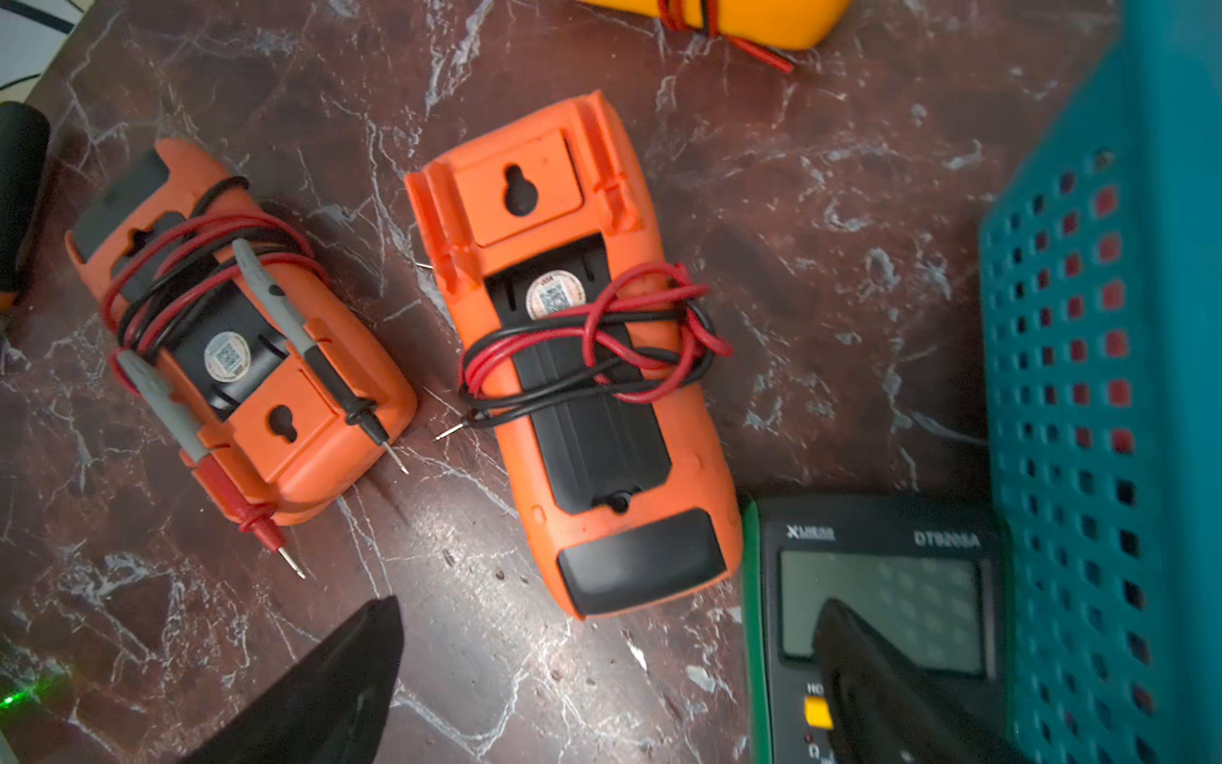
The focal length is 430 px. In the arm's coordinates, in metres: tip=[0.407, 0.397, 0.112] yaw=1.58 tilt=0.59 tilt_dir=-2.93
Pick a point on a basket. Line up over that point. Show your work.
Basket: pixel (1101, 242)
Where the gripper would land: (623, 553)
Gap right in the image ≈ 0.119 m
Gap up in the image ≈ 0.082 m
Image right, in the arm's axes = (cos(yaw), sin(yaw)) = (cos(1.58), sin(1.58)) = (-0.009, 1.000)
Image up, in the arm's axes = (-sin(yaw), cos(yaw)) = (-1.000, -0.009)
Move = gap right · image right + gap up · image up = 0.119 · (-0.009, 1.000) + 0.082 · (-1.000, -0.009) = (-0.083, 0.118) m
Target = tip + move = (0.407, 0.397) + (-0.083, 0.118) = (0.324, 0.515) m
Distance to move = √((-0.083)² + 0.118²) = 0.144 m
Lined up to begin with (within 0.02 m)? 0.144 ≥ 0.02, so no
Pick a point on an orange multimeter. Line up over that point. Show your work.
Orange multimeter: pixel (532, 208)
Where the gripper would land: (623, 553)
Gap right in the image ≈ -0.030 m
Gap up in the image ≈ 0.109 m
Image right, in the arm's axes = (cos(yaw), sin(yaw)) = (cos(1.58), sin(1.58)) = (-0.009, 1.000)
Image up, in the arm's axes = (-sin(yaw), cos(yaw)) = (-1.000, -0.009)
Move = gap right · image right + gap up · image up = -0.030 · (-0.009, 1.000) + 0.109 · (-1.000, -0.009) = (-0.109, -0.031) m
Target = tip + move = (0.407, 0.397) + (-0.109, -0.031) = (0.298, 0.366) m
Distance to move = √((-0.109)² + (-0.031)²) = 0.113 m
Lined up to begin with (within 0.02 m)? 0.113 ≥ 0.02, so no
